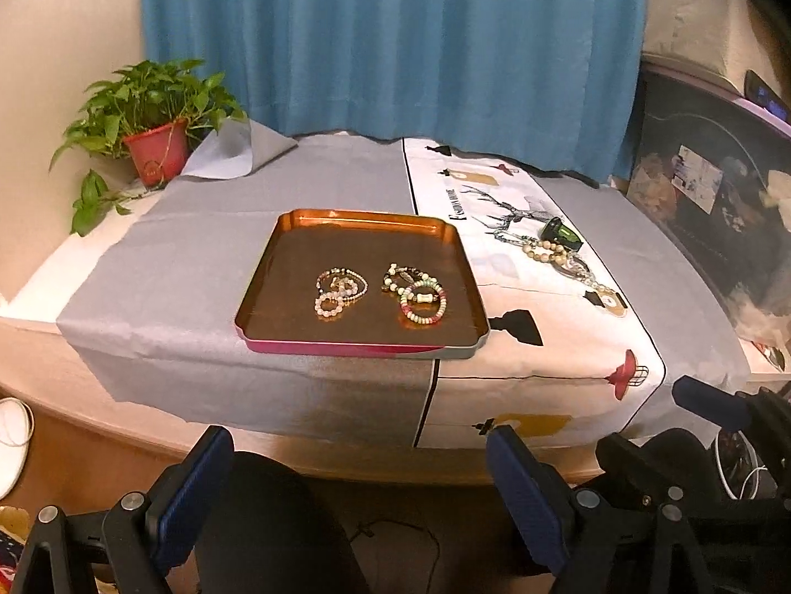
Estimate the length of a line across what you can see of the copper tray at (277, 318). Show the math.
Actual size ≈ 25.9 cm
Edge pixels: (252, 279), (477, 289)
Apparent size = √((477 − 252)² + (289 − 279)²) = 225 px
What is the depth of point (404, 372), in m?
0.327
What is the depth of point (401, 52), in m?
0.577
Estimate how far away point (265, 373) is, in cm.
34.4
